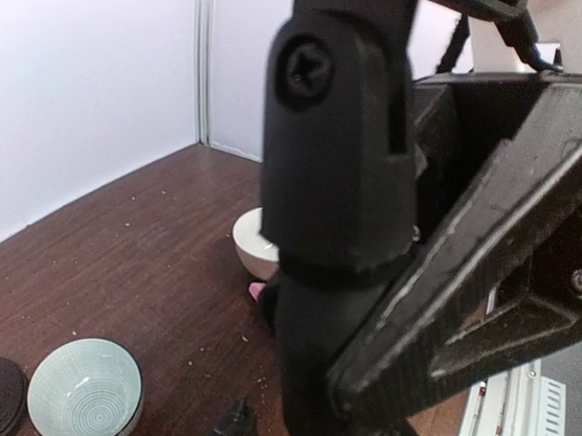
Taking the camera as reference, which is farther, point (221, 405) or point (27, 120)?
point (27, 120)

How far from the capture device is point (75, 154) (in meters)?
0.59

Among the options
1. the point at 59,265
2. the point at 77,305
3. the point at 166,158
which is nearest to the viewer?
the point at 77,305

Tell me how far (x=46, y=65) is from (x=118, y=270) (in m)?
0.39

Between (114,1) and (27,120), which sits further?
(114,1)

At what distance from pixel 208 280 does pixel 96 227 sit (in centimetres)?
23.9

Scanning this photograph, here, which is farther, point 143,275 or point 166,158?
point 166,158

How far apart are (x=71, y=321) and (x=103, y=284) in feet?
0.23

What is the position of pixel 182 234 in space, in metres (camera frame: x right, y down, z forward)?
(-0.166, 0.025, 0.523)

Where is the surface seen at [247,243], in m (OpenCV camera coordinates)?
(-0.056, 0.032, 0.452)

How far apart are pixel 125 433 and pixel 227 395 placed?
0.373 feet

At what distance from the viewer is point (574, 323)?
59 millimetres

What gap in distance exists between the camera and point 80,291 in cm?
40.2

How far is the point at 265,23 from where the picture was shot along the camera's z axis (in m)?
0.68

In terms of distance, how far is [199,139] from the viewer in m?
0.89

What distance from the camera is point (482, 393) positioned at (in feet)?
1.03

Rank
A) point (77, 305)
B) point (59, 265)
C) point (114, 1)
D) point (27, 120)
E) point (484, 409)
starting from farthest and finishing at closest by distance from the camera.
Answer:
point (114, 1)
point (27, 120)
point (59, 265)
point (77, 305)
point (484, 409)

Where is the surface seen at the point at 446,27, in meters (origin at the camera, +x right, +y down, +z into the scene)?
(0.263, -0.331, 0.506)

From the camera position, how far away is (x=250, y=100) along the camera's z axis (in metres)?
0.79

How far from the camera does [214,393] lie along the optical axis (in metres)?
0.31

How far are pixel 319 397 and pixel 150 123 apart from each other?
0.79 metres

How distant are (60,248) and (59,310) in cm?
13.8

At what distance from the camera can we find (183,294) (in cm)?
41.9
